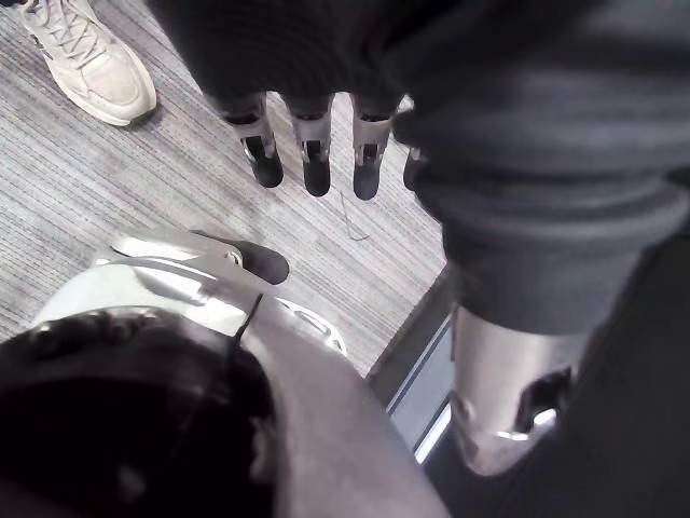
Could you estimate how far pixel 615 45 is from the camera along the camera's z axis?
4.4 cm

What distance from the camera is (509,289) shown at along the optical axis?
0.072m

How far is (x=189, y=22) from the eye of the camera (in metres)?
0.073

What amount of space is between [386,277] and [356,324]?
0.114 m

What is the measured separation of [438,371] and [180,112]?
0.613 metres

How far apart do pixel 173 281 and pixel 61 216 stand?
1.631ft

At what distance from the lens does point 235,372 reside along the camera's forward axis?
125mm

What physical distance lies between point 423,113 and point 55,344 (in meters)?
0.149

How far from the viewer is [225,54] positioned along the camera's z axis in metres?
0.082

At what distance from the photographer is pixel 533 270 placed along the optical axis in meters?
0.068

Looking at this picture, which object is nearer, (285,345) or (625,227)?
(625,227)

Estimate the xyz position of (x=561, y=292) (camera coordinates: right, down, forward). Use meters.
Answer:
(0.044, 0.005, 0.070)

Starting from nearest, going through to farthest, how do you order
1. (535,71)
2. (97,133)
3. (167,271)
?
(535,71)
(167,271)
(97,133)

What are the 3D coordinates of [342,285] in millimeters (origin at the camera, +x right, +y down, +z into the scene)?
(-25, 33, 649)

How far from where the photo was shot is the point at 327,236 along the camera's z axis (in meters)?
0.631

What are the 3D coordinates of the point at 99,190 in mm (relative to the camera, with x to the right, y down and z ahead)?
(-398, -122, 511)

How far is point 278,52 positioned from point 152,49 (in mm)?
606

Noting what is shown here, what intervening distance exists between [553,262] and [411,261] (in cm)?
63.2

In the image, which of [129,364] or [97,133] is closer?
[129,364]

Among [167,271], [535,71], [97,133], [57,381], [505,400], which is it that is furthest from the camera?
[97,133]

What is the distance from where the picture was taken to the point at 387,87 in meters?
0.085

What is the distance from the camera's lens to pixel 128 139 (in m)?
0.517

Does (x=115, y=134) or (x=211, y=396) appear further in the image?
(x=115, y=134)
